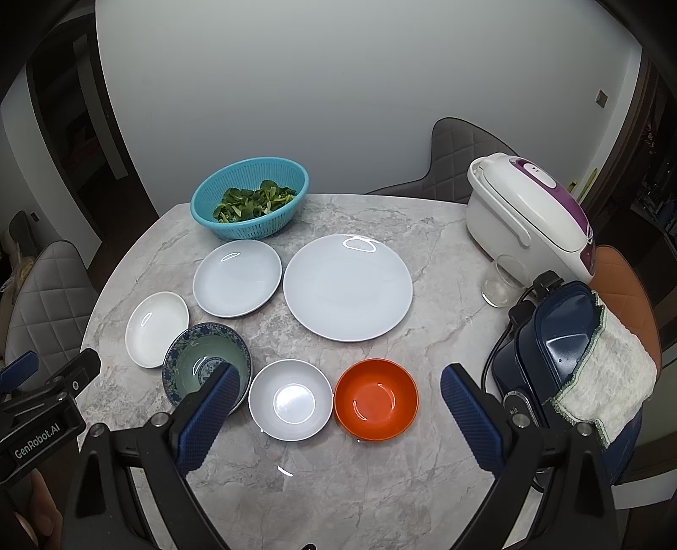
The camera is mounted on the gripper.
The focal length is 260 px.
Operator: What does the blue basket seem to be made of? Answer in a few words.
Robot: It looks like plastic.
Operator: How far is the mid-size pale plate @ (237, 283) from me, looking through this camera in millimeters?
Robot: Roughly 462 millimetres from the viewpoint.
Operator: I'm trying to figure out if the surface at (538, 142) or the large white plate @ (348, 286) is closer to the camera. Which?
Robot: That would be the large white plate @ (348, 286).
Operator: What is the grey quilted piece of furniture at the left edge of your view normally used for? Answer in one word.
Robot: Sitting
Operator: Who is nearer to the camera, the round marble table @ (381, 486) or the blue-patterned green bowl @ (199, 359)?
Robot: The nearer one is the round marble table.
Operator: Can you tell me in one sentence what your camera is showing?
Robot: I see a marble-patterned table set with plates and bowls, a blue basket of leafy greens, and a couple of appliances on the right, with dark gripper parts in the foreground.
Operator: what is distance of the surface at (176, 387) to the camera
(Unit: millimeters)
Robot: I'd estimate 318 millimetres.
